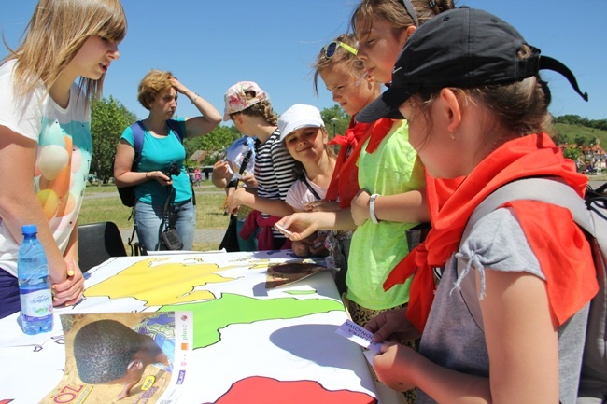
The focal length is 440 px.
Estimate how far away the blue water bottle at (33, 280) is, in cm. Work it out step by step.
Opposite edges: (29, 224), (39, 334)
True size ≈ 33.9 cm
Size in the image = sqrt((39 - 29)^2 + (334 - 224)^2) = 110 px
Distance = focal length * true size / size in the image = 440 * 33.9 / 110 = 135.6 cm
